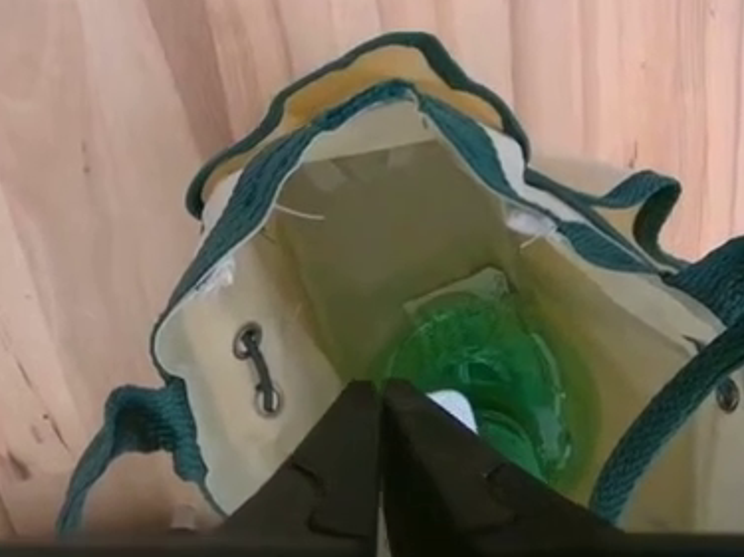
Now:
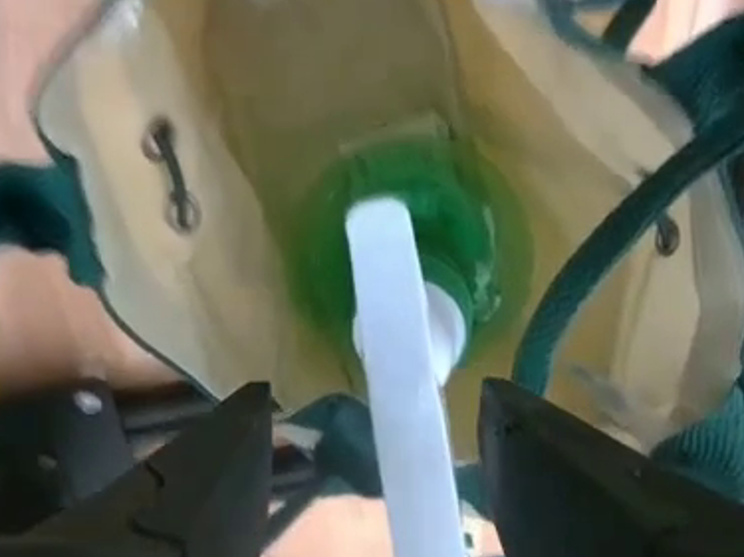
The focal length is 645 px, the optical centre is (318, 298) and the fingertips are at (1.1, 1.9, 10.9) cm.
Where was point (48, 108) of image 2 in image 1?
[161, 341]
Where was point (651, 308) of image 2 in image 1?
[723, 457]
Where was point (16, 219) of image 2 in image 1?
[134, 428]
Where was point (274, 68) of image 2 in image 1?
[340, 244]
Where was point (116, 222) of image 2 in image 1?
[213, 423]
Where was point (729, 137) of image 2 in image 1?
out of view
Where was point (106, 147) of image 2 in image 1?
[205, 362]
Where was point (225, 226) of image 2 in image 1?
[304, 401]
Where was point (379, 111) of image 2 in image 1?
[442, 272]
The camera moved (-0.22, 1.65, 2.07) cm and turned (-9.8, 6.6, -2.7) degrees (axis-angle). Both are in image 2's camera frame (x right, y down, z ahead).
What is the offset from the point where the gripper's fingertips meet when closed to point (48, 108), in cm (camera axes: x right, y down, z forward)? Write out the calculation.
Match in image 1: (161, 341)
Lens distortion: small
Without the rotation = (161, 341) rotated by (9.8, -6.6, 2.7) degrees = (79, 220)
Disparity in y = 220 - 108 = 112 px
Pixels from centre = 220 - 298 = -78 px
Depth = (focal length * move down - pixels from centre * move ahead) / disparity = (645 * 1.65 - (-78) * 2.07) / 112 = (1064.25 - (-161.46)) / 112 = 1225.71 / 112 = 10.9 cm
Right of the camera = (x - centre x) * depth / focal length = (48 - 318) * 10.9 / 645 = -4.6 cm
Down from the camera = (y - centre y) * depth / focal length = (108 - 298) * 10.9 / 645 = -3.2 cm
From the fingertips = (right, down, depth) - fingertips = (-4.6, -3.2, 10.9) - (1.1, 1.9, 10.9) = (-5.7, -5.1, 0.0) cm
Between the fingers? no
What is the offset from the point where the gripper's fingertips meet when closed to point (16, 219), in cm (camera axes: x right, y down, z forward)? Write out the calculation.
Match in image 1: (134, 428)
Lens distortion: small
Without the rotation = (134, 428) rotated by (9.8, -6.6, 2.7) degrees = (51, 308)
Disparity in y = 308 - 219 = 89 px
Pixels from centre = 308 - 298 = 10 px
Depth = (focal length * move down - pixels from centre * move ahead) / disparity = (645 * 1.65 - 10 * 2.07) / 89 = (1064.25 - 20.7) / 89 = 1043.55 / 89 = 11.7 cm
Right of the camera = (x - centre x) * depth / focal length = (16 - 318) * 11.7 / 645 = -5.5 cm
Down from the camera = (y - centre y) * depth / focal length = (219 - 298) * 11.7 / 645 = -1.4 cm
From the fingertips = (right, down, depth) - fingertips = (-5.5, -1.4, 11.7) - (1.1, 1.9, 10.9) = (-6.6, -3.3, 0.8) cm
Between the fingers? no
